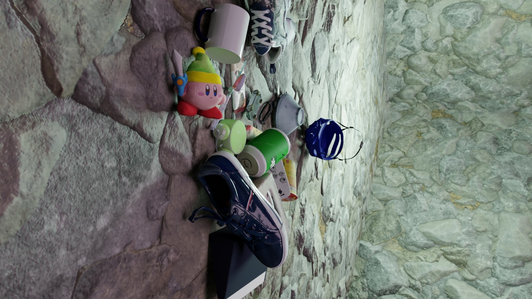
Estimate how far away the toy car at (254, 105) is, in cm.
98.8
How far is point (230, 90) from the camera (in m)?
0.809
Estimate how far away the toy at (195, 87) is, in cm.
73.5
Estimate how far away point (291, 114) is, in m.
1.143
